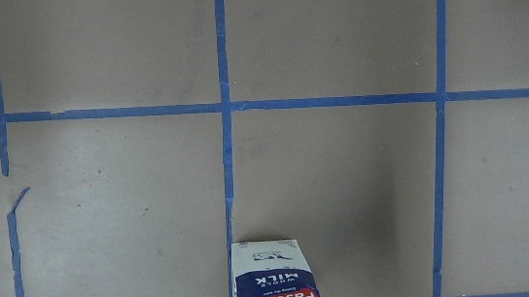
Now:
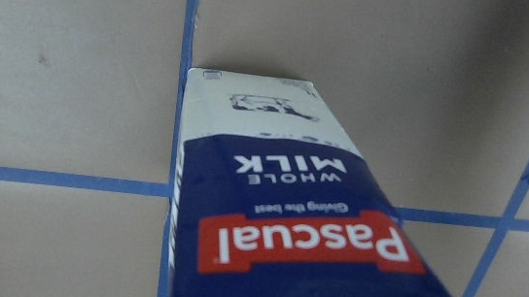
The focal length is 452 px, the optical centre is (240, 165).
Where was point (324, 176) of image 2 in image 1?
[288, 279]
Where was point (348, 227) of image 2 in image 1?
[295, 294]
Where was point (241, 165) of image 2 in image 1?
[258, 281]
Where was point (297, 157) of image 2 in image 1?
[279, 275]
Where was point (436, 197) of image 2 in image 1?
[387, 292]
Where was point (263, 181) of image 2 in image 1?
[266, 285]
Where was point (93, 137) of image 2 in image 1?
[187, 289]
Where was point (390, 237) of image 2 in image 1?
[310, 295]
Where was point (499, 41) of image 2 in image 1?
[387, 201]
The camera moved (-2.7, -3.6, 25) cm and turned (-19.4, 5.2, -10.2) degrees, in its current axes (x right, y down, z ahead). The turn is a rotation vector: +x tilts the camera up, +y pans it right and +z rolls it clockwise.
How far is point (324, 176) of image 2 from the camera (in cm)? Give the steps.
Same point in image 1: (288, 279)
Lens distortion: small
Without the rotation = (288, 279) rotated by (19.4, -5.2, 10.2) degrees = (239, 127)
Parallax in x = 239 − 324 = -85 px
Pixels from centre = 239 − 240 = -1 px
Depth = (focal length × move right − pixels from centre × move ahead) ÷ parallax = (452 × (-2.7) − (-1) × 25) ÷ (-85) = (-1220.4 − (-25)) ÷ (-85) = -1195.4 ÷ (-85) = 14.1 cm
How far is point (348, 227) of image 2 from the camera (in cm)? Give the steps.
Same point in image 1: (295, 294)
Lens distortion: small
Without the rotation = (295, 294) rotated by (19.4, -5.2, 10.2) degrees = (243, 142)
Parallax in x = 243 − 348 = -105 px
Pixels from centre = 243 − 240 = 3 px
Depth = (focal length × move right − pixels from centre × move ahead) ÷ parallax = (452 × (-2.7) − 3 × 25) ÷ (-105) = (-1220.4 − 75) ÷ (-105) = -1295.4 ÷ (-105) = 12.3 cm
